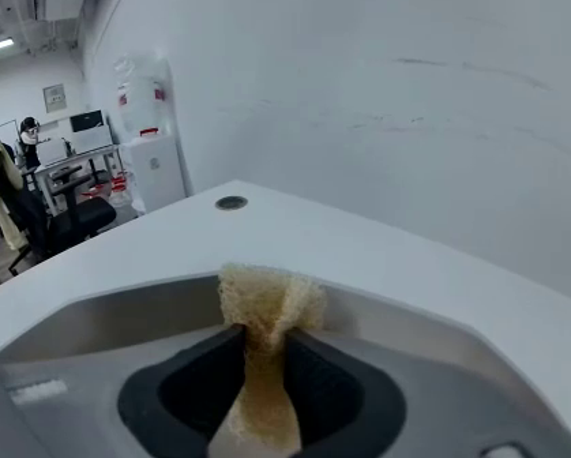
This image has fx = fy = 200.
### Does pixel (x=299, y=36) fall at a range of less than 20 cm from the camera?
No.

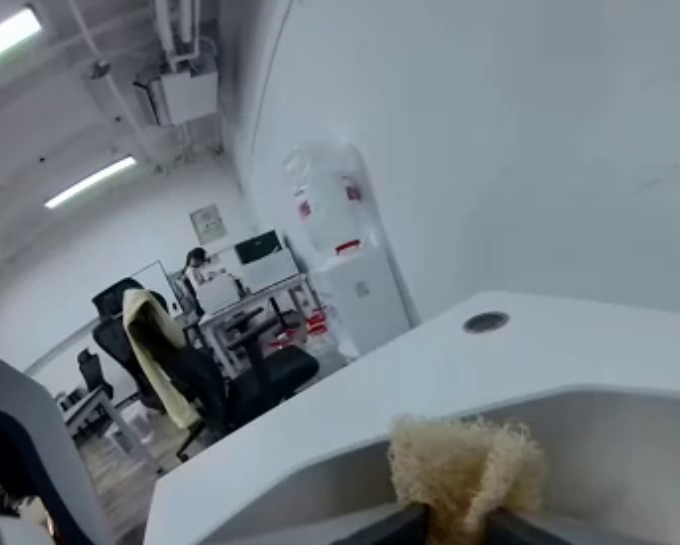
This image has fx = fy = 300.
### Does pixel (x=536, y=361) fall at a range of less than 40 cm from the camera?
Yes.

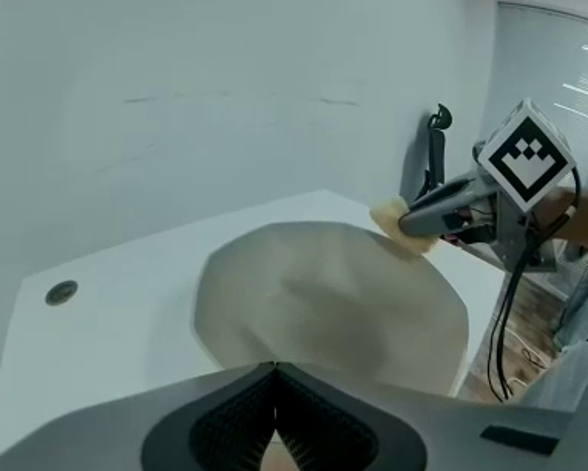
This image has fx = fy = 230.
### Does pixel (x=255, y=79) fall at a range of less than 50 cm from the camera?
No.

